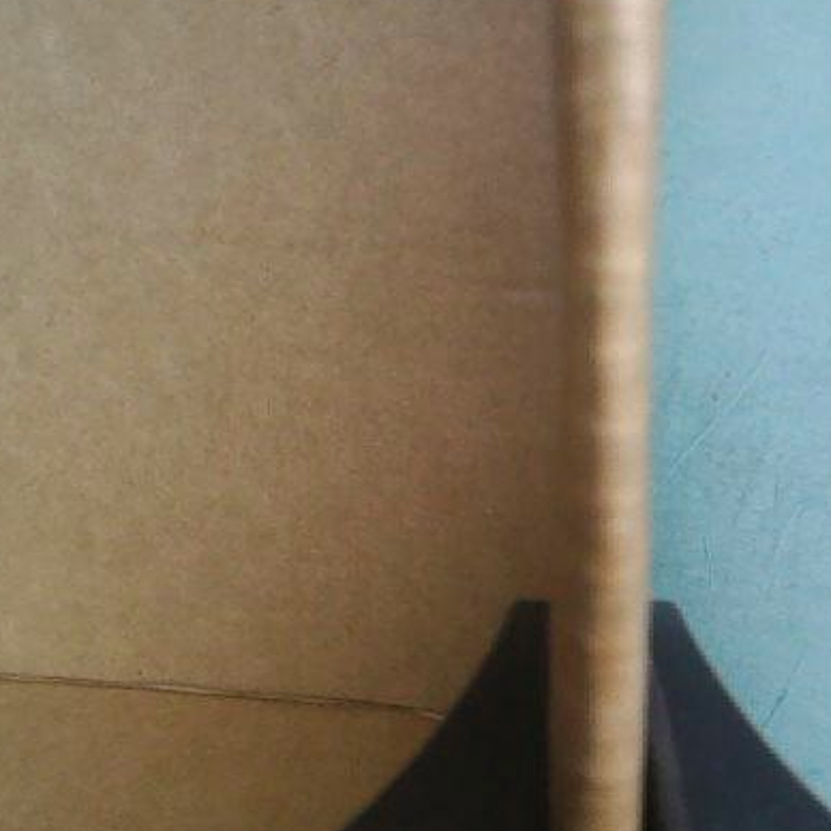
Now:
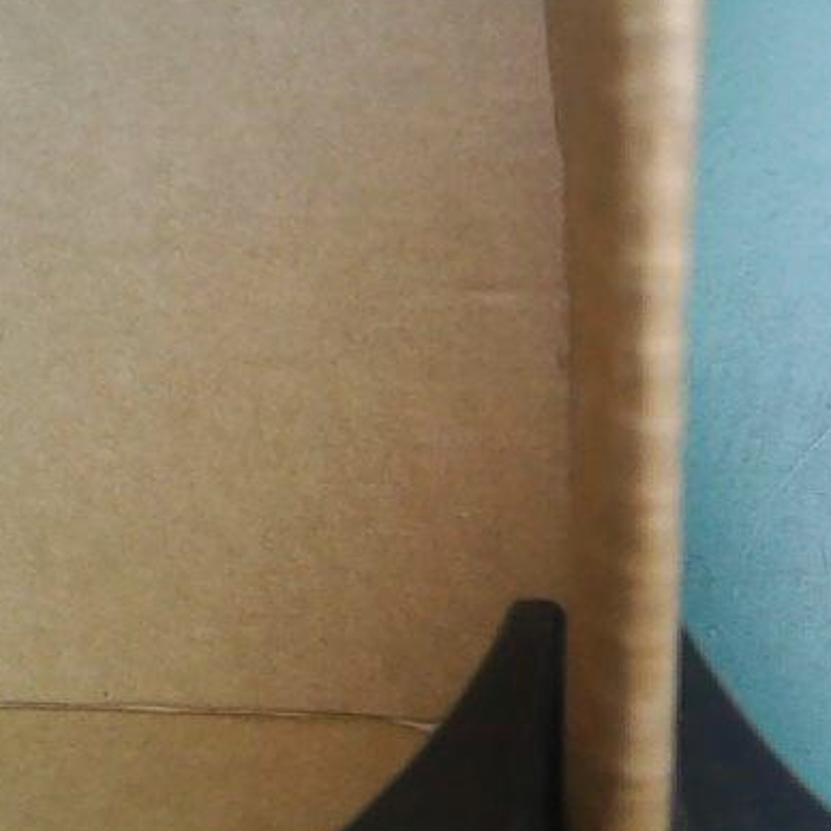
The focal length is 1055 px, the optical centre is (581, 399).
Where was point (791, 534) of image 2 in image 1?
[673, 527]
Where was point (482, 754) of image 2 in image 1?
on the gripper
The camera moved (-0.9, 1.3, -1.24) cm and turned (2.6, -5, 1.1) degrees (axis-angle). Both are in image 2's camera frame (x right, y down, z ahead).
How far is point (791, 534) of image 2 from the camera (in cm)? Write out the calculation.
Same point in image 1: (673, 527)
Lens distortion: small
With the camera's turn undone = (673, 527) rotated by (-2.6, 5, -1.1) degrees = (771, 575)
Shift in y = 575 - 534 = 41 px
Pixels from centre = 575 - 399 = 176 px
Depth = (focal length * move down - pixels from centre * move ahead) / shift = (1055 * 1.3 - 176 * (-1.24)) / 41 = (1371.5 - (-218.24)) / 41 = 1589.74 / 41 = 38.8 cm
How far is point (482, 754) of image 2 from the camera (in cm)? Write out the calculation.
Same point in image 1: it moves with the camera, so can't triangulate
Depth ≈ 8.6 cm
